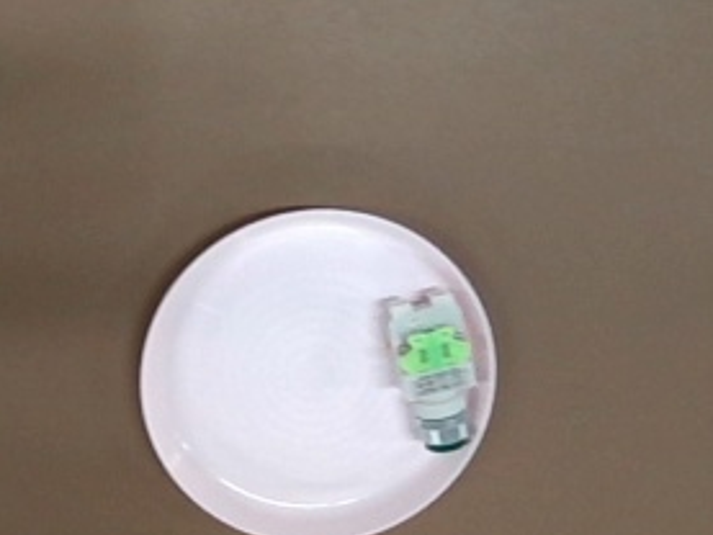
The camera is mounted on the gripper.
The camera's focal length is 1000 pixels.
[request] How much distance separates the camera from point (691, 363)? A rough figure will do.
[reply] 0.56 m
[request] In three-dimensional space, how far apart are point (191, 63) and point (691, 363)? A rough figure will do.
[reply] 0.31 m
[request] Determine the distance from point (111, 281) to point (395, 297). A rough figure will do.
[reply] 0.15 m
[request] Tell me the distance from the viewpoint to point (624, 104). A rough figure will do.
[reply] 0.52 m
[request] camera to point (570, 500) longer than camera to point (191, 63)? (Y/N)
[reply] Y
